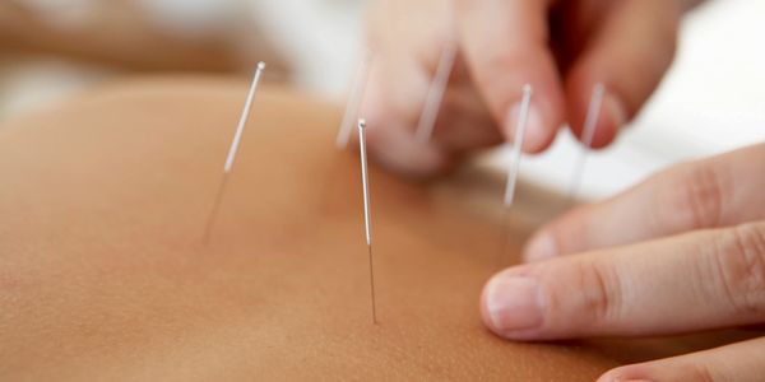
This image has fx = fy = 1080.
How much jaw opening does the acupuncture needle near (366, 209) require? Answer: About 0.1 centimeters.
